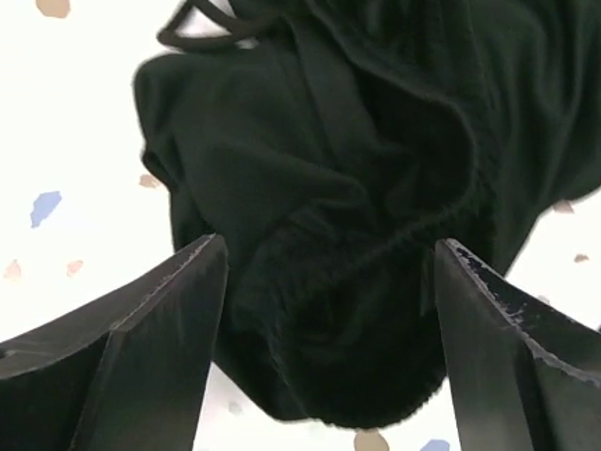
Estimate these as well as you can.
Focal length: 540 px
axial distance tip to the black fabric near x=487, y=16 (cm): 15
the black fabric near x=487, y=16 L/R: right
